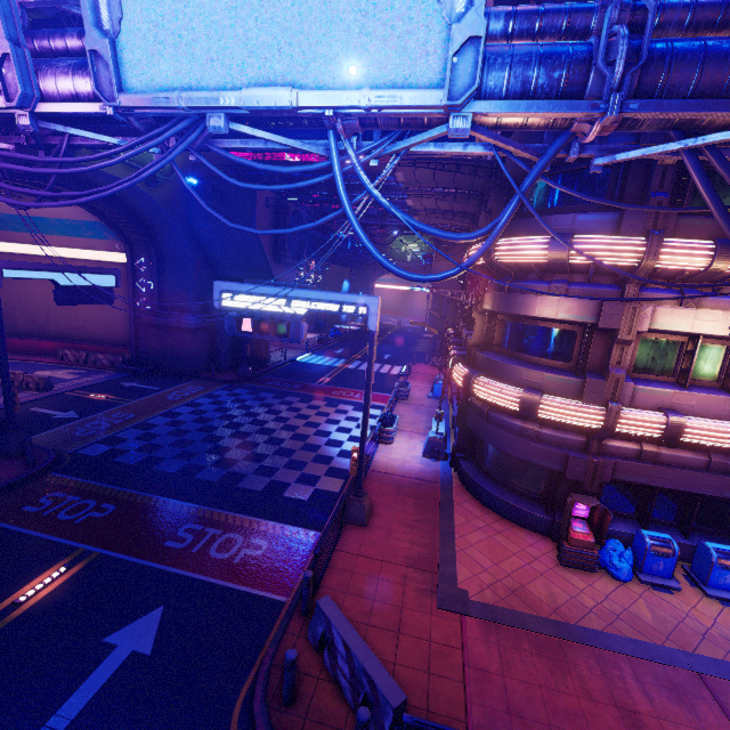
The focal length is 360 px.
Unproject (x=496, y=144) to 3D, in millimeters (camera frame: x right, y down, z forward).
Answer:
(2668, -4469, 7391)

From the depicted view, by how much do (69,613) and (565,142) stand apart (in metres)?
14.6

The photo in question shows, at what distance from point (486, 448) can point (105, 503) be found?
13.7m

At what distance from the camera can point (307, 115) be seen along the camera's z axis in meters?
7.36

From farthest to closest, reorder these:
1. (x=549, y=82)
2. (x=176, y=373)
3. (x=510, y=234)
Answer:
(x=176, y=373)
(x=510, y=234)
(x=549, y=82)

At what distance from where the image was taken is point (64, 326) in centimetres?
2889

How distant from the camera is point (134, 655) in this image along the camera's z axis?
7402 millimetres

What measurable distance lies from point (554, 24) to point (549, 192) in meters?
5.34

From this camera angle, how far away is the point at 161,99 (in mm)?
7004

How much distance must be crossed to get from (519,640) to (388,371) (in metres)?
27.1

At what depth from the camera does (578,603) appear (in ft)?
30.9

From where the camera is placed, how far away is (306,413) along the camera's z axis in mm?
21734

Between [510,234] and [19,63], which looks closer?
[19,63]

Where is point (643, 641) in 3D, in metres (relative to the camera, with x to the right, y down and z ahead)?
(6.49, 6.44, 8.50)

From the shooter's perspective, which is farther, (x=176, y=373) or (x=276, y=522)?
(x=176, y=373)

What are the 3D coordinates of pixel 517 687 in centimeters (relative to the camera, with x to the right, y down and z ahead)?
(303, 641, 727)

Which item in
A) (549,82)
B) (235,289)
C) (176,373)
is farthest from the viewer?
(176,373)

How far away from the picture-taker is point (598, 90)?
6.41 meters

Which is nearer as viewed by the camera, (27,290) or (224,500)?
(224,500)

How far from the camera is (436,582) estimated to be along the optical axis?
31.9 ft

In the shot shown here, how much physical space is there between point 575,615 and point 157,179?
26821mm

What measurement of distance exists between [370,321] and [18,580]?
10.9 meters

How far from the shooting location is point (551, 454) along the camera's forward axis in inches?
456
